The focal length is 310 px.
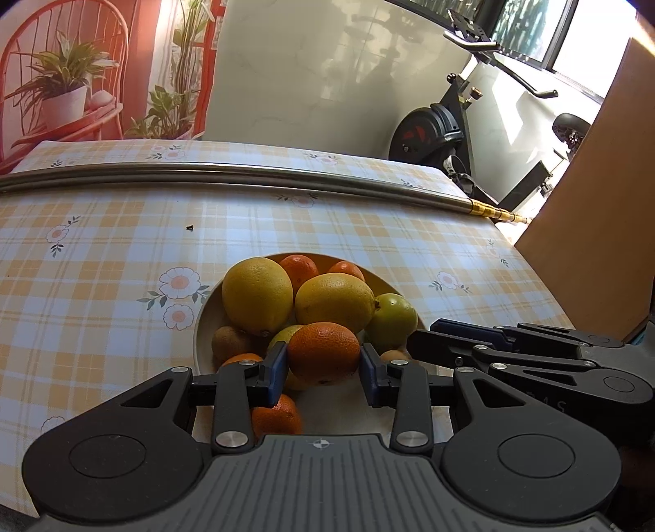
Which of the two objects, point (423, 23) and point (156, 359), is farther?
point (423, 23)

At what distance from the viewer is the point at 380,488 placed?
4.6 cm

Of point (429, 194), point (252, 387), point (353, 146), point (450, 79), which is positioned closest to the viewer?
point (252, 387)

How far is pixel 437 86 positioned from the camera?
1376 millimetres

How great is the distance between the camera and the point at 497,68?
3.432 feet

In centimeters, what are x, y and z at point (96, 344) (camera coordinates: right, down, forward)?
(-18.1, 5.4, 19.3)

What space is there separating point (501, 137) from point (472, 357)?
4.662 ft

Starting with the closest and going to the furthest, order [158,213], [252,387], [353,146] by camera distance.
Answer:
[252,387] → [158,213] → [353,146]

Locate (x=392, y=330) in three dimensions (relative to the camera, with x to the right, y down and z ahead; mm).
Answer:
(58, 44, 245)

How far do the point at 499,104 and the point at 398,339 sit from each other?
143.7 centimetres

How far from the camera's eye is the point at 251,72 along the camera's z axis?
1133 mm

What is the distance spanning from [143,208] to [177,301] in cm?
15.0

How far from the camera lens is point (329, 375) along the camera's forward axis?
0.134 m

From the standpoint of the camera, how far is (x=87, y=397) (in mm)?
162

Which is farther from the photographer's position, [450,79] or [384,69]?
[384,69]

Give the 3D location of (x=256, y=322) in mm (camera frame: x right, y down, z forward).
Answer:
(-46, 32, 211)

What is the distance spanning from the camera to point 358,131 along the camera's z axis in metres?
1.512

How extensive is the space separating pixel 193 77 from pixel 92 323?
1.061 metres

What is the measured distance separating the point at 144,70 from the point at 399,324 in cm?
96.3

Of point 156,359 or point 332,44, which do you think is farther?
point 332,44

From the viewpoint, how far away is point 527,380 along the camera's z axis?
0.099 metres

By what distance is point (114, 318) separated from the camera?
21.4 cm

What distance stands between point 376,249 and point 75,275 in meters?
0.340
